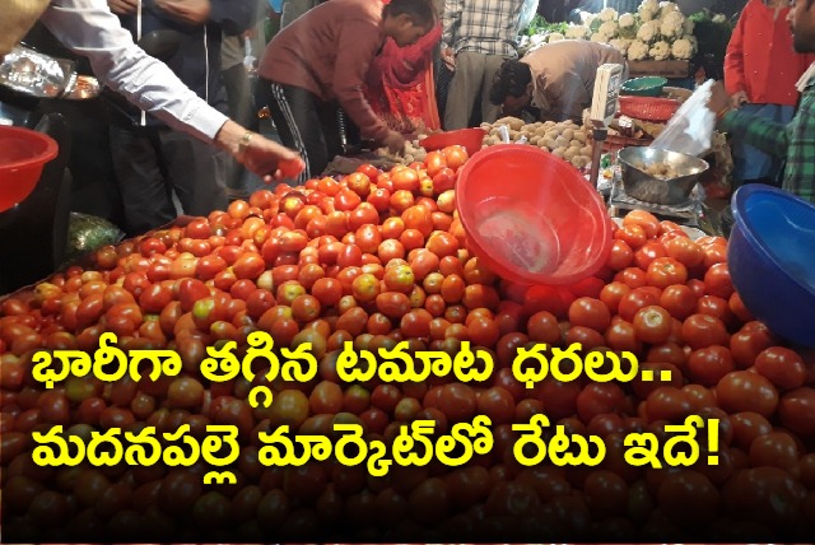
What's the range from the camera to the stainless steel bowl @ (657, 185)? approx. 9.8 feet
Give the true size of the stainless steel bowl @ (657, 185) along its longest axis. approx. 0.9 feet
